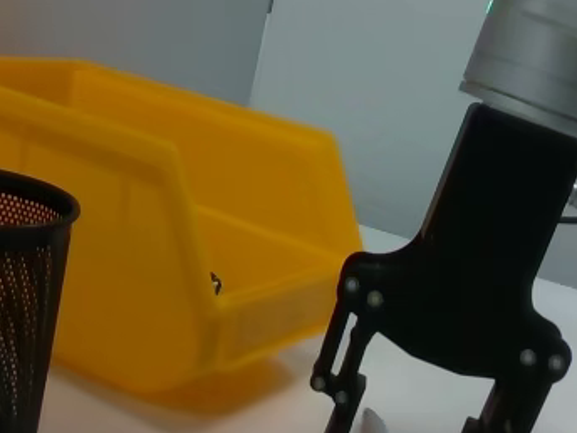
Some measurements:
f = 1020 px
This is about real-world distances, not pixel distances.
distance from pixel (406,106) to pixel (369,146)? about 5 cm
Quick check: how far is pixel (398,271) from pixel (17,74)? about 30 cm
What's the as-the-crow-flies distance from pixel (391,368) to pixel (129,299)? about 18 cm
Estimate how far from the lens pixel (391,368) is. about 57 cm
